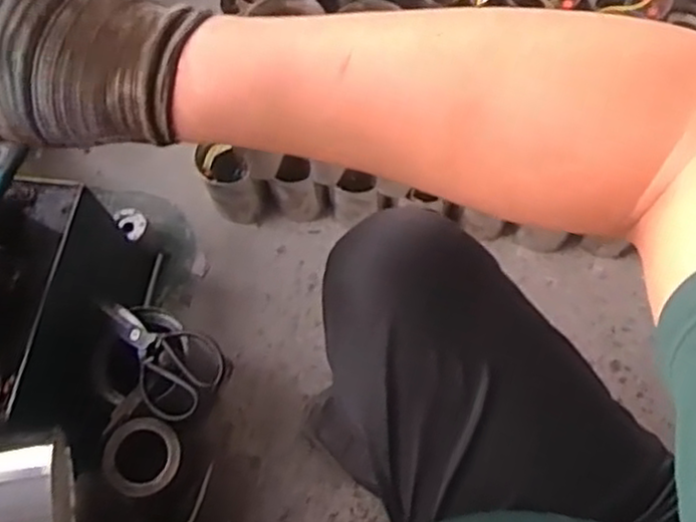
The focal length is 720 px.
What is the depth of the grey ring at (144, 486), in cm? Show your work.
Endpoints: (142, 417), (142, 497)
True span ≈ 9.5 cm
Apparent span = 497 - 417 = 80 px
Distance from the camera = focal length × true span / apparent span = 720 × 9.5 / 80 = 85.5 cm
